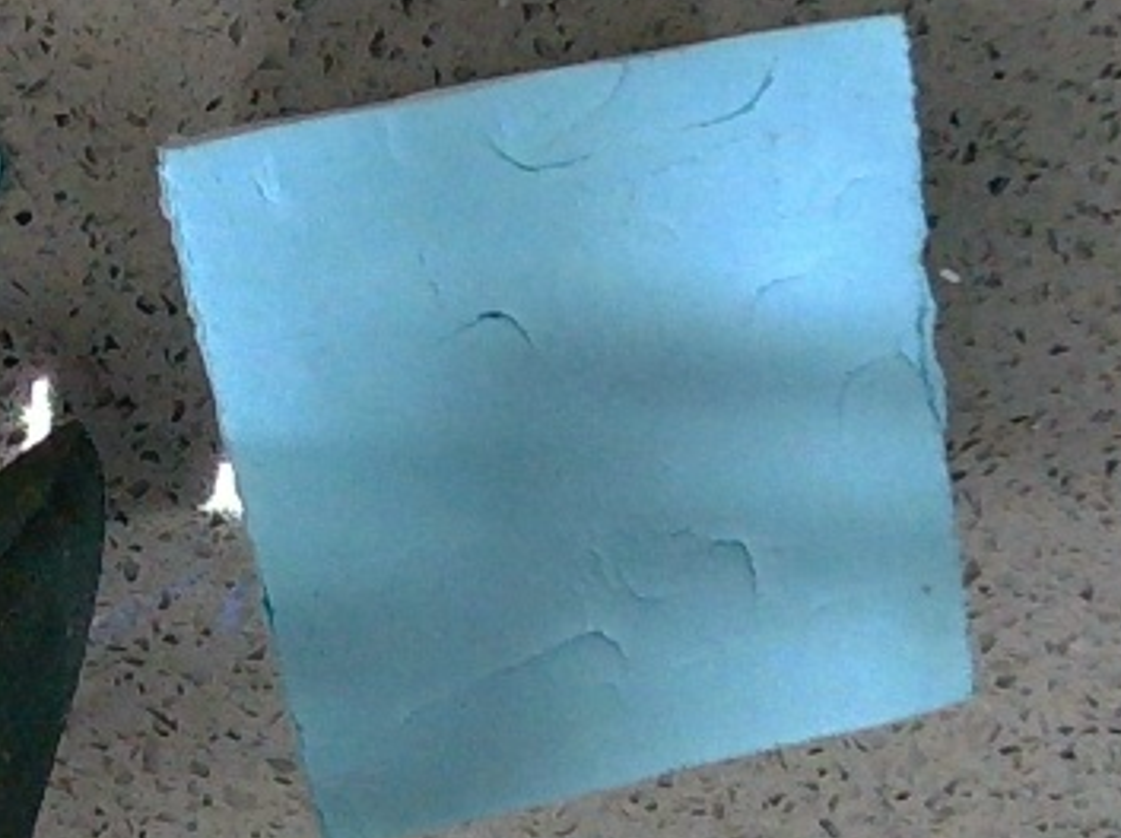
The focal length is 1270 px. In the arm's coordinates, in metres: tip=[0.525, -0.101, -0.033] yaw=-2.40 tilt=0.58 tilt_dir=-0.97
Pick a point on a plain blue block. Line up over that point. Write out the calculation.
Plain blue block: at (570, 341)
Where the gripper would land: (627, 477)
Offset right in the picture ≈ -0.005 m
Offset up in the picture ≈ 0.010 m
Picture right, in the arm's axes = (cos(yaw), sin(yaw)) = (cos(-2.40), sin(-2.40)) = (-0.737, -0.675)
Picture up, in the arm's axes = (-sin(yaw), cos(yaw)) = (0.675, -0.737)
Move = offset right · picture right + offset up · picture up = -0.005 · (-0.737, -0.675) + 0.010 · (0.675, -0.737) = (0.010, -0.004) m
Target = tip + move = (0.525, -0.101) + (0.010, -0.004) = (0.535, -0.105) m
Distance to move = √(0.010² + (-0.004)²) = 0.011 m
Lined up before moving (within 0.02 m)? 0.011 < 0.02, so yes
